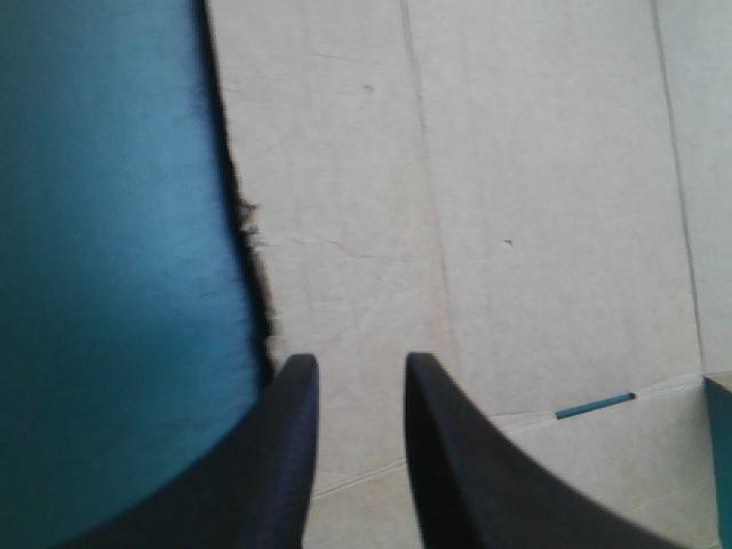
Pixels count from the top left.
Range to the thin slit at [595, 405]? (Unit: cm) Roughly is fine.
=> 30 cm
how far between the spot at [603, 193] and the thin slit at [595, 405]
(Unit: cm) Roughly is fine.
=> 11 cm
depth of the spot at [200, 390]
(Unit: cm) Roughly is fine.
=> 22 cm
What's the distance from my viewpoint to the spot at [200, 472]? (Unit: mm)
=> 74 mm
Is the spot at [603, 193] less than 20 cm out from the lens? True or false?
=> false
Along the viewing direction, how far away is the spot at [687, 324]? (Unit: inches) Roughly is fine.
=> 13 in
